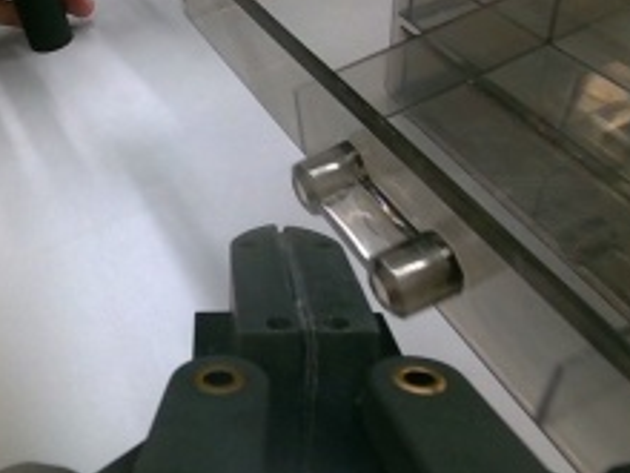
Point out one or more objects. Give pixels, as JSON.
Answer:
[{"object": "pulled-out drawer", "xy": [622, 184]}]

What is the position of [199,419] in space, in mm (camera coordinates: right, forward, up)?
(-12, 62, -19)

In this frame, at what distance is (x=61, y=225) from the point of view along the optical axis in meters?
0.223

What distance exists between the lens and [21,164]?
249mm

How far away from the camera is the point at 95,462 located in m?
0.162

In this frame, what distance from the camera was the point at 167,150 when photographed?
0.814 ft

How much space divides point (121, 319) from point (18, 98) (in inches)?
5.98

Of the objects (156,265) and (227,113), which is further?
(227,113)

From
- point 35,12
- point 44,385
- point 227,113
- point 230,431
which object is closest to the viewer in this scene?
point 230,431

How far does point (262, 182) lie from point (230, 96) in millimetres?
58

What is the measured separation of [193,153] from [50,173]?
0.198 feet

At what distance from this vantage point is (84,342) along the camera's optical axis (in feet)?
0.615

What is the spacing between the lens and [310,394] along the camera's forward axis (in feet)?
0.255

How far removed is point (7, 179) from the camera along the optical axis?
0.797ft

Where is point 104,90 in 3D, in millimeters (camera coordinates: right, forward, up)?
(-99, 282, 69)

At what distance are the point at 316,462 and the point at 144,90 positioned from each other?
0.774 feet

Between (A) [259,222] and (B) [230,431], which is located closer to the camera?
(B) [230,431]

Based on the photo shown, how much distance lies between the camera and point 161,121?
26.2 centimetres
